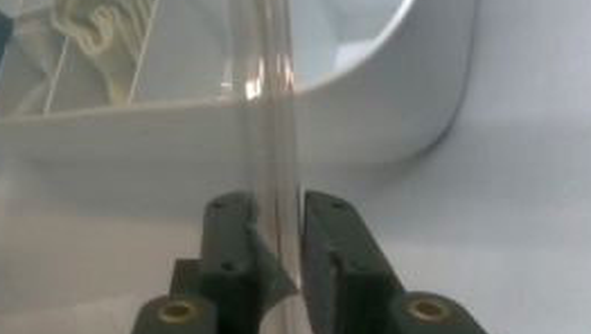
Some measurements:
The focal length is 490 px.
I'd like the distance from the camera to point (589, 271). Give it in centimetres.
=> 15.8 centimetres
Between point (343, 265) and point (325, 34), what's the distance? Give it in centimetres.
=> 16.2 centimetres
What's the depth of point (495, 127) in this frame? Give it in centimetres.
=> 18.7 centimetres
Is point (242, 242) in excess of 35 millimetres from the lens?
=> Yep
